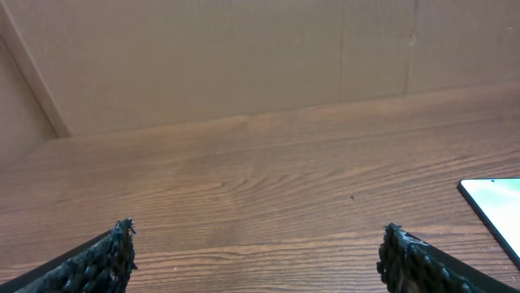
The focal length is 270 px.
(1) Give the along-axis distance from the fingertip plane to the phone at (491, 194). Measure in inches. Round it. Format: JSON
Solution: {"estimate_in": 7}
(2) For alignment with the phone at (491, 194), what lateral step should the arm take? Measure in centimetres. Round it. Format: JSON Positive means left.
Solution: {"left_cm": -27}
